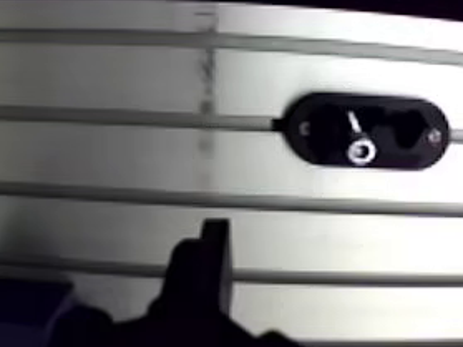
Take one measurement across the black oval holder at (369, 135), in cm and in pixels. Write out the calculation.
Actual span ≈ 11.1 cm
Opposite edges: (274, 126), (450, 135)
Span in pixels = √((450 - 274)² + (135 - 126)²) = 176 px
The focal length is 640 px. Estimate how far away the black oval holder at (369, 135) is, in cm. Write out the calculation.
Distance = focal length × actual span / span in pixels = 640 × 11.1 / 176 = 40.4 cm
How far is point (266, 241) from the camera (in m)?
0.41
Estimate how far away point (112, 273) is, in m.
0.41
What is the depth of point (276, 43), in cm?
39.4
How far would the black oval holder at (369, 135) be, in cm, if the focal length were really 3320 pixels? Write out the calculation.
Distance = focal length × actual span / span in pixels = 3320 × 11.1 / 176 = 209.4 cm
